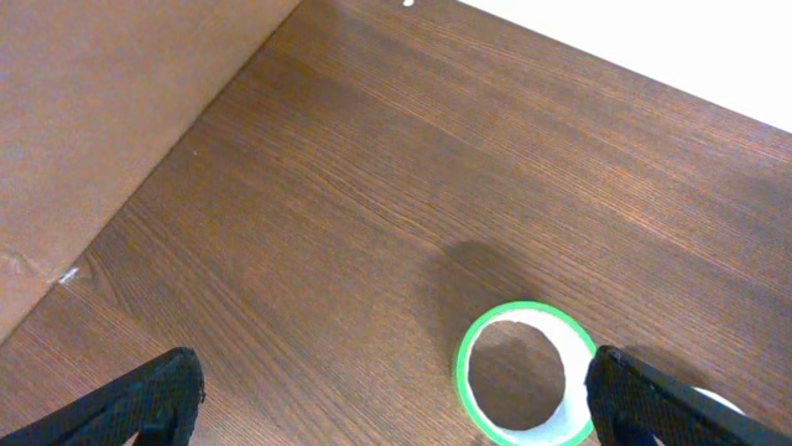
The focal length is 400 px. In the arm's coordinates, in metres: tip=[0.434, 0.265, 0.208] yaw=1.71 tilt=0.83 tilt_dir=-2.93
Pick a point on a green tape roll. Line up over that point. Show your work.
Green tape roll: at (567, 428)
Where the gripper would land: (416, 375)
Error right in the picture ≈ 0.095 m
Error up in the picture ≈ -0.031 m
Picture right, in the arm's axes = (cos(yaw), sin(yaw)) = (cos(1.71), sin(1.71)) = (-0.139, 0.990)
Picture up, in the arm's axes = (-sin(yaw), cos(yaw)) = (-0.990, -0.139)
Move = error right × picture right + error up × picture up = 0.095 × (-0.139, 0.990) + (-0.031) × (-0.990, -0.139) = (0.017, 0.098) m
Target = tip + move = (0.434, 0.265) + (0.017, 0.098) = (0.451, 0.363) m
Length of the move = √(0.017² + 0.098²) = 0.099 m
Lined up already (within 0.02 m)? 0.099 ≥ 0.02, so no
